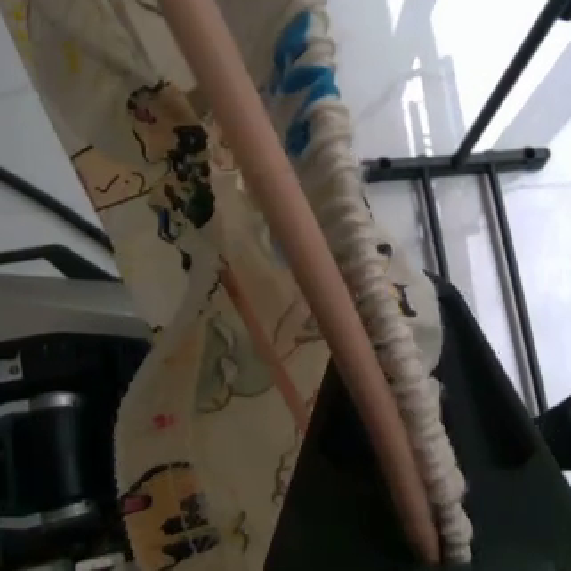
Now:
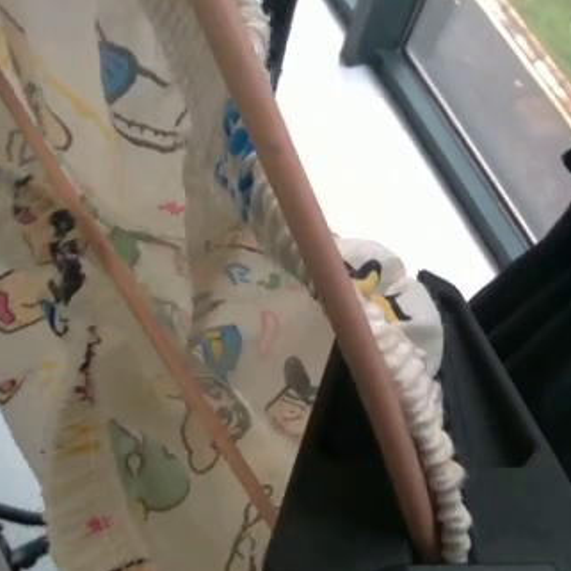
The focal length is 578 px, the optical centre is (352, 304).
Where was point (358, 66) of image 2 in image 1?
out of view
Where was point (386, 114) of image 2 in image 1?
out of view
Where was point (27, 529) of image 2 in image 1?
hidden
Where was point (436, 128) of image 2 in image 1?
out of view
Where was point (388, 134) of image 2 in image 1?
out of view
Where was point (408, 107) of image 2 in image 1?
out of view
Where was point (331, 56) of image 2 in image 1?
out of view
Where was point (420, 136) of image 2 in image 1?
out of view
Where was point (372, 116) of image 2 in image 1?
out of view
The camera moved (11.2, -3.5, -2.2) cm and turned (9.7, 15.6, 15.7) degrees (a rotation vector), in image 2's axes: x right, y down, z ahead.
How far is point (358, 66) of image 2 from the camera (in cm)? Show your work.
Match in image 1: out of view, so can't triangulate
Depth by eye ≈ 169.9 cm
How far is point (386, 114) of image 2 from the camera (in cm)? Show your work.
Match in image 1: out of view, so can't triangulate
Depth by eye ≈ 164.6 cm
